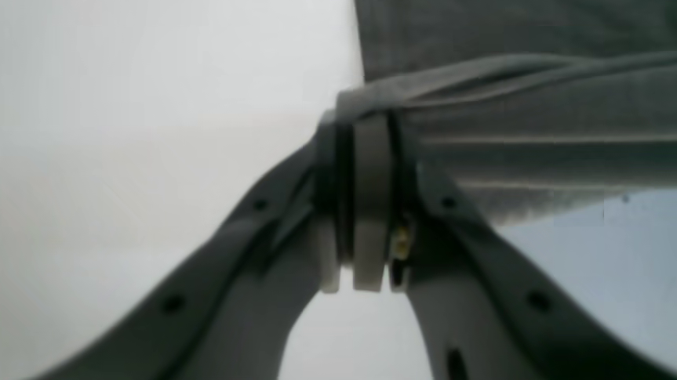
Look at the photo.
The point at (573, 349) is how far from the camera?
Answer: 5.4cm
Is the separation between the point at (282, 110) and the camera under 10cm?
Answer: No
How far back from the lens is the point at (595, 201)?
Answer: 20.4cm
